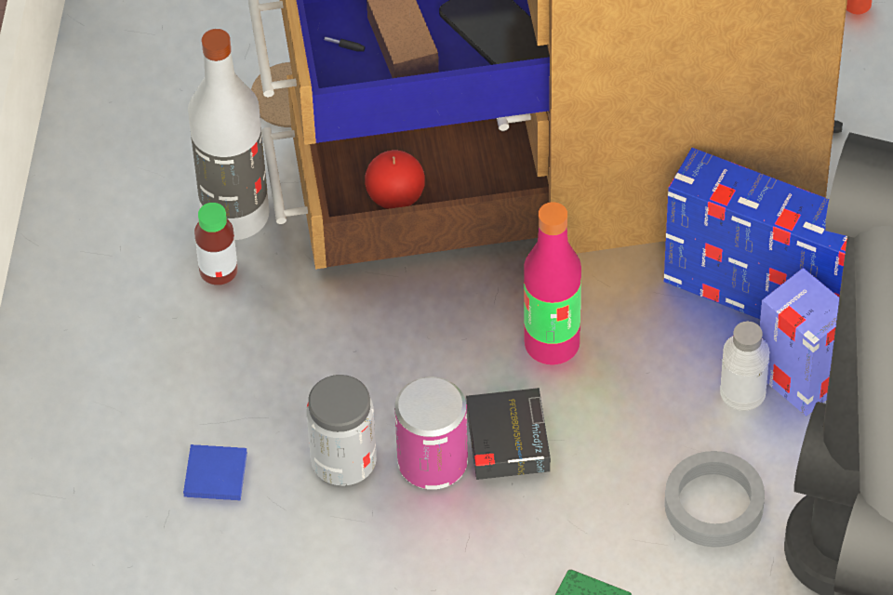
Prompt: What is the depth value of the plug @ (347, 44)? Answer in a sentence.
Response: The depth is 3.90 m.

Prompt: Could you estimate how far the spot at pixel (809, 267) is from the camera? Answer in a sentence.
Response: It's 3.87 m away.

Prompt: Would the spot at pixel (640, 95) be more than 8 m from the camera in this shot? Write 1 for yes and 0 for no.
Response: 0

